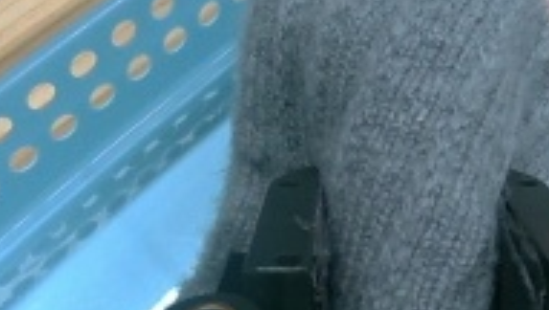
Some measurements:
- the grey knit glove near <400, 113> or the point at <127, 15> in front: The grey knit glove near <400, 113>.
